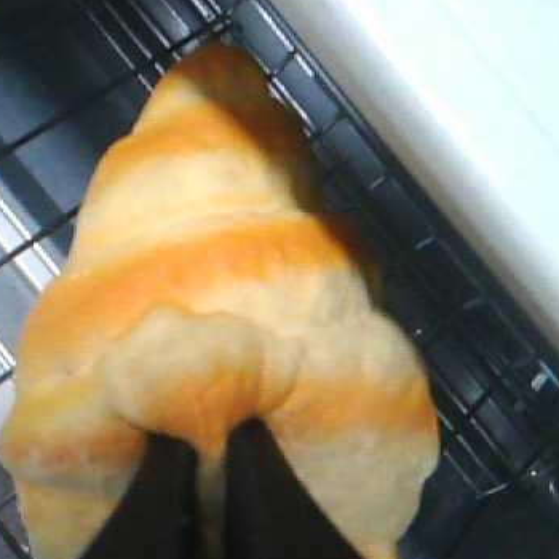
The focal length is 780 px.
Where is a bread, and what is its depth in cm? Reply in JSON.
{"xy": [213, 304], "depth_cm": 11.9}
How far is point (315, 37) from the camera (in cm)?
10.6
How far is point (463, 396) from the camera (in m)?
0.275
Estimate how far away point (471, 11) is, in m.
0.103
